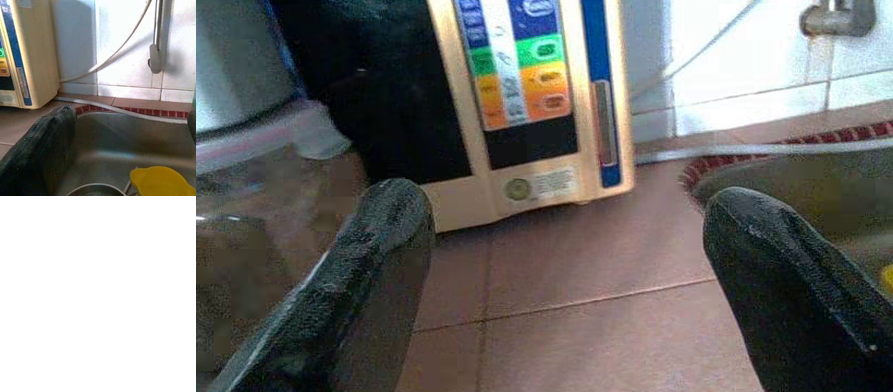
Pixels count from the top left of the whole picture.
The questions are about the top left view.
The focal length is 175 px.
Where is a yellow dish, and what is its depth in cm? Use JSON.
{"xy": [164, 188], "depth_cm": 35.0}
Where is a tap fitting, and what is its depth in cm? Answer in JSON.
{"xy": [155, 54], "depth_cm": 39.0}
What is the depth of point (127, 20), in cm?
43.8
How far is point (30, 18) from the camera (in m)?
0.345
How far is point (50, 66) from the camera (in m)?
0.441
